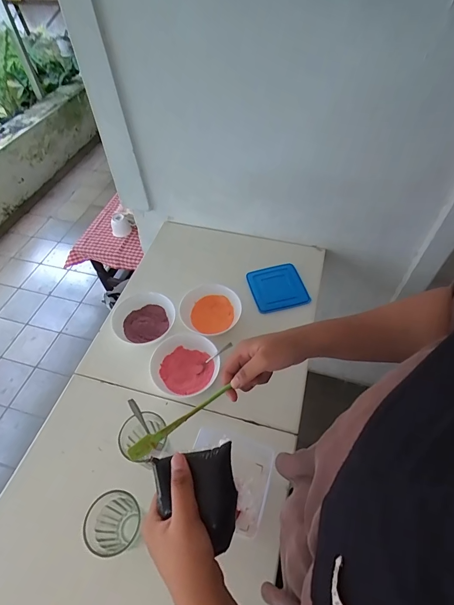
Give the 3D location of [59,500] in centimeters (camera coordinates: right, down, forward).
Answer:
(-29.9, 35.3, 59.1)

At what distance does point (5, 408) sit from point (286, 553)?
1.52 m

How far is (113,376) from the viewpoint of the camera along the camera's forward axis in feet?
2.42

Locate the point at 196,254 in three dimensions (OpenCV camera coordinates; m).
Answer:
(-0.097, -0.152, 1.043)

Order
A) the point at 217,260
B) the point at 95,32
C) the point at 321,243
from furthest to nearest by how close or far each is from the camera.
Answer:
the point at 217,260 > the point at 321,243 > the point at 95,32

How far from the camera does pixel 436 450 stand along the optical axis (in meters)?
0.19

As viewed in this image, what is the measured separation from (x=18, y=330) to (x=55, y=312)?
19.5 cm

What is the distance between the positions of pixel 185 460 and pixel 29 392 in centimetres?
148.4

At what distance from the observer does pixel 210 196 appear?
927mm

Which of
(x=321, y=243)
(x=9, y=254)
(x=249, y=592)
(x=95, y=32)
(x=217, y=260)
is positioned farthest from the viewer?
(x=9, y=254)

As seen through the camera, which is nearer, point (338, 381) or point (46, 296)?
point (338, 381)

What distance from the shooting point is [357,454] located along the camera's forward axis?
0.801ft

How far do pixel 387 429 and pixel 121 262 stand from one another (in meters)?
1.42

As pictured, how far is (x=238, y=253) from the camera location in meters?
1.03

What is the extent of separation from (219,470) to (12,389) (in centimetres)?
155.1

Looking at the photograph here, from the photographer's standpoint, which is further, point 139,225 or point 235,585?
point 139,225

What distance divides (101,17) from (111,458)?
0.85 m

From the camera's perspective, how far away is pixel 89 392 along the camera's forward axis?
71.8 centimetres

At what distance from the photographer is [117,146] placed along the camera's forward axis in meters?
0.88

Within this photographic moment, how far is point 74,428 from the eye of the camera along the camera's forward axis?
2.201 ft

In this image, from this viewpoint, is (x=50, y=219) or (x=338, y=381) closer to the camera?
(x=338, y=381)

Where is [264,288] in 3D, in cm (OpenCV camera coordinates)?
(9.9, -3.8, 87.6)

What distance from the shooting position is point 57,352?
1.67 m
